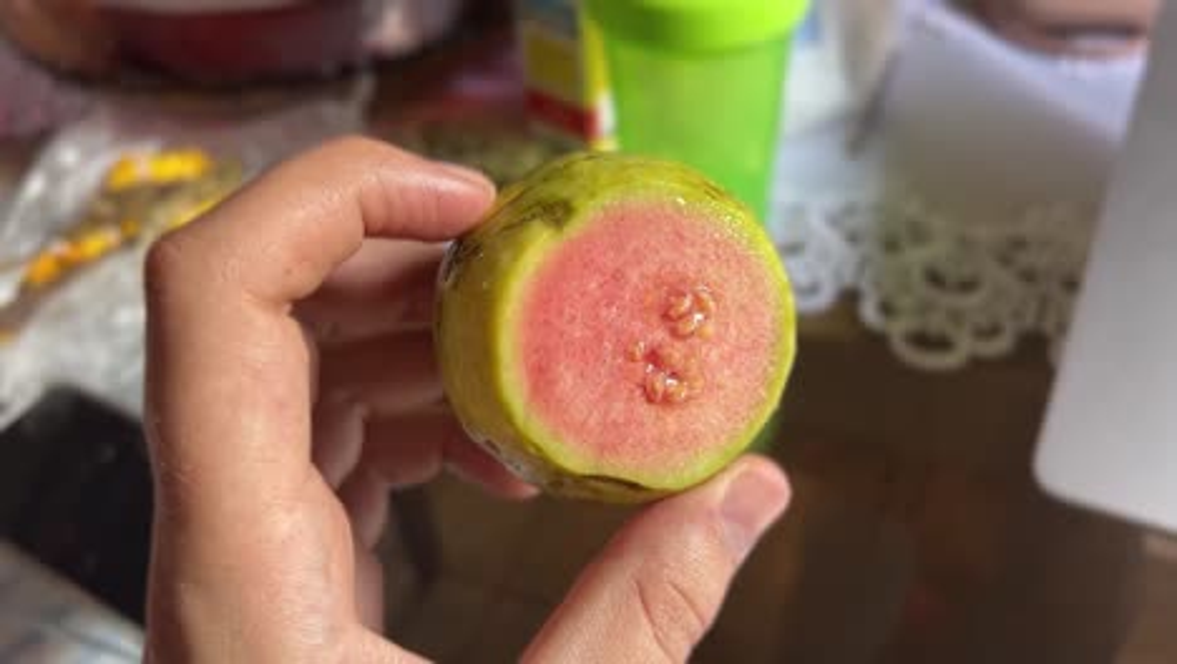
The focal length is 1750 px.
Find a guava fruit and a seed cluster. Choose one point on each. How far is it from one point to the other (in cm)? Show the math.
Guava fruit: pixel (614, 328), depth ~ 24.3 cm
Seed cluster: pixel (677, 358), depth ~ 24.6 cm
Difference in the image plane ~ 1.0 cm
Depth difference = 24.6 - 24.3 = 0.3 cm
Straight-line distance = sqrt(difference in the image plane**2 + depth difference**2) = sqrt(1.0**2 + 0.3**2) = 1.0 cm
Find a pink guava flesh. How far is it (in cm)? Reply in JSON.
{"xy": [650, 338], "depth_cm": 24.4}
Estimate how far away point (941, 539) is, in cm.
34.4
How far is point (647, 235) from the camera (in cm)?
24.3
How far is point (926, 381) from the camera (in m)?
0.36
